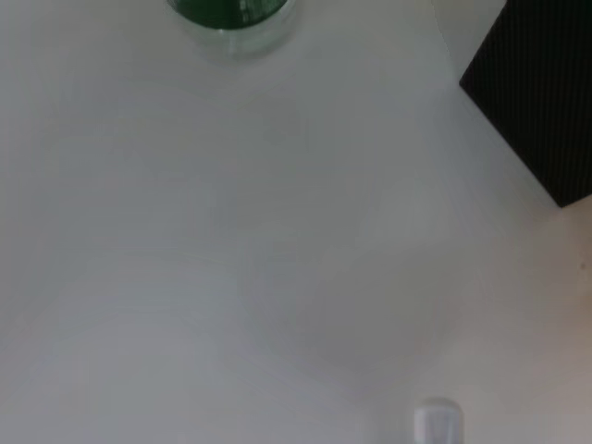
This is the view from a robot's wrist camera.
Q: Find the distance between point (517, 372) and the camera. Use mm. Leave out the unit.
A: 229
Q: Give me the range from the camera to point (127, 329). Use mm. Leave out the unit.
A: 234
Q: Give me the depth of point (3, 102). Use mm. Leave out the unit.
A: 251
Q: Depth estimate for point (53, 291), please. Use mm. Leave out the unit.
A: 237
